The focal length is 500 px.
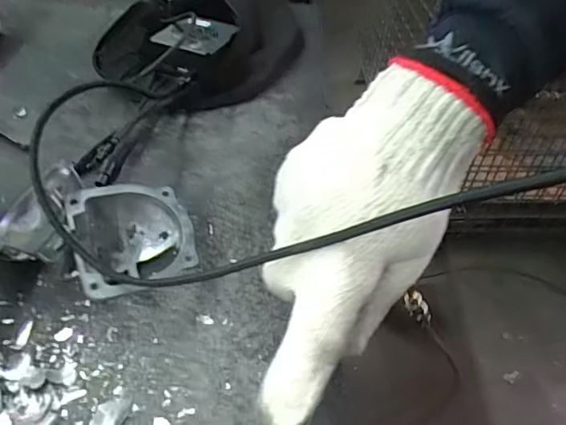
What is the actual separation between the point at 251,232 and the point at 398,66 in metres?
0.183

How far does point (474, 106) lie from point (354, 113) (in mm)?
64

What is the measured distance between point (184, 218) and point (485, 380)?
1039mm

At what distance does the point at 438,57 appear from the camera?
273mm

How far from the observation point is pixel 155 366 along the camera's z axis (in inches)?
12.50

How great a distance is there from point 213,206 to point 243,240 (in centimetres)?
4.5

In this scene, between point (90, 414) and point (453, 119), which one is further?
point (90, 414)

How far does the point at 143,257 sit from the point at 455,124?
23.4 centimetres

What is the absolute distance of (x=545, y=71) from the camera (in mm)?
282

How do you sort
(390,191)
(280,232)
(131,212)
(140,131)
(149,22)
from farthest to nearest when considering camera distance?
(149,22) → (140,131) → (131,212) → (280,232) → (390,191)

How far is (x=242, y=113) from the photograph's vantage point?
1.743ft

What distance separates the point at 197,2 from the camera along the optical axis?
1.964ft

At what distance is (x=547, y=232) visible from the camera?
58.14 inches

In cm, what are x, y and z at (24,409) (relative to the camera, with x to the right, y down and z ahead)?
(-15.1, 11.5, 29.3)

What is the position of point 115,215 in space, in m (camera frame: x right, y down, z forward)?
(-0.123, 0.002, 0.366)

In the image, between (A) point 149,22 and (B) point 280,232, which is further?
(A) point 149,22

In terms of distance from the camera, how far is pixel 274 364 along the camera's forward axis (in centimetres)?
24.9

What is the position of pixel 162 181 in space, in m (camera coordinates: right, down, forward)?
(-0.108, -0.028, 0.448)

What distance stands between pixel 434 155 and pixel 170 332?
0.204 metres

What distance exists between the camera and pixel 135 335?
333 mm

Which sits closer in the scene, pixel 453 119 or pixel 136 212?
pixel 453 119

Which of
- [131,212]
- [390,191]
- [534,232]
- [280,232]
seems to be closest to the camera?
[390,191]

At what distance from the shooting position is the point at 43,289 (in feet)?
1.166
